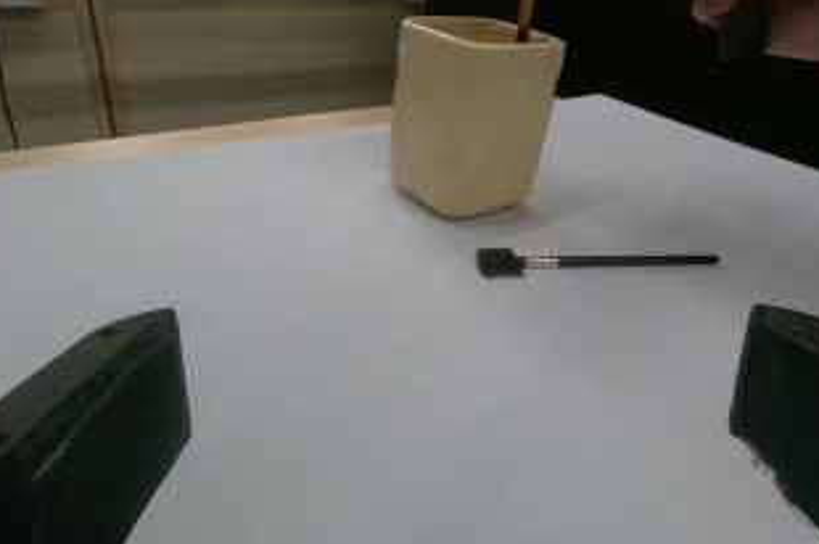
To pick up the cream square cup at [476, 80], how wide is it across?
[a] 100 mm [b] 39 mm [c] 62 mm [d] 160 mm
=> [a]
Tell me how far into the scene the makeup brush at [500, 265] sits, measured from the camera.
[a] 328 mm [b] 1069 mm [c] 1930 mm [d] 592 mm
=> [a]
I'm wondering how far the cream square cup at [476, 80] is from the makeup brush at [500, 265].
[a] 175 mm [b] 105 mm
=> [b]
how far away is the cream square cup at [476, 80] from the camera in this shot
[a] 454 mm [b] 320 mm
=> [b]
